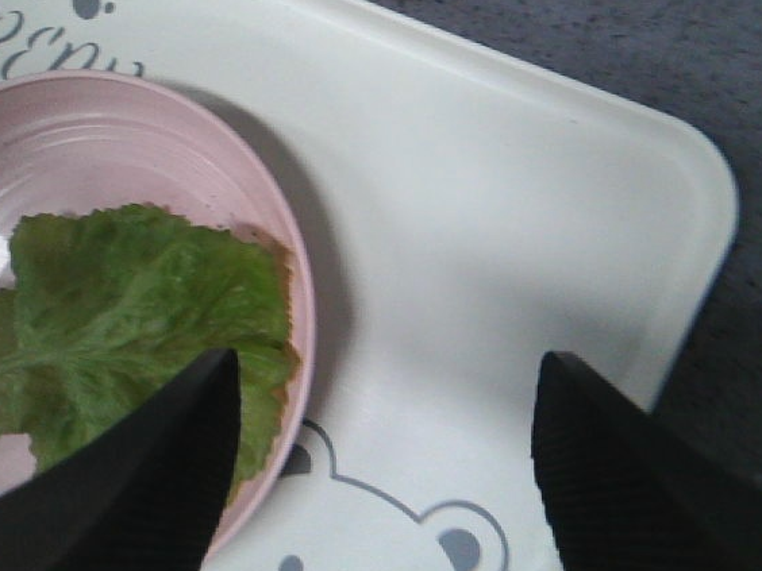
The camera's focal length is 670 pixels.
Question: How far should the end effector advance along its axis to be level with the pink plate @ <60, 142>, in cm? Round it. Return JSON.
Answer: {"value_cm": 17}

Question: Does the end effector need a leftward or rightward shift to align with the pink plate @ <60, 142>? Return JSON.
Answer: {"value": "left"}

